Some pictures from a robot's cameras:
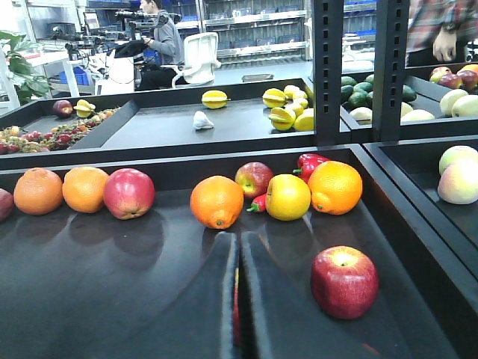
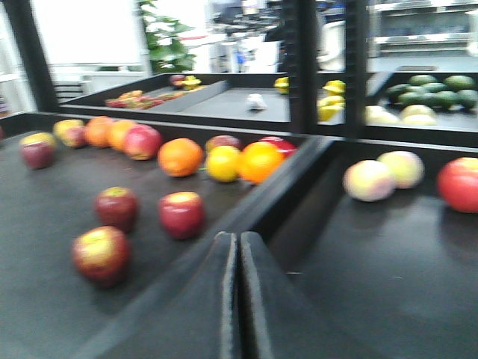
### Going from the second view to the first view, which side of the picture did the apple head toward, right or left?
right

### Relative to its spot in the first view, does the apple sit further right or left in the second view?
left

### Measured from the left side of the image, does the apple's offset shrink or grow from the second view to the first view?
grow

